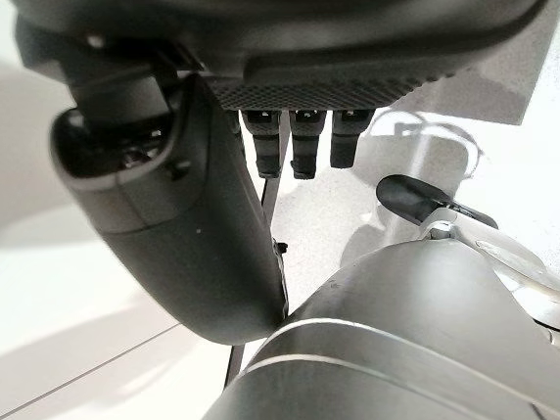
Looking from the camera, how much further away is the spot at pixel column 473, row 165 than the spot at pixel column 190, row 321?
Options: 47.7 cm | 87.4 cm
47.7 cm
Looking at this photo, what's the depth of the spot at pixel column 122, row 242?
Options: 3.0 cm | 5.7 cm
5.7 cm
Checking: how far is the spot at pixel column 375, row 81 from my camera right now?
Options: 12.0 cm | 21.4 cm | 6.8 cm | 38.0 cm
6.8 cm
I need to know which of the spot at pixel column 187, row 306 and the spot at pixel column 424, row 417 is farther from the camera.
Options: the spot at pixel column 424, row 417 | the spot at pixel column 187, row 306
the spot at pixel column 187, row 306
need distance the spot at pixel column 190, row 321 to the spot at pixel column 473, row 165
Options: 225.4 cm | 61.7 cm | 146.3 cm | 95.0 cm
61.7 cm
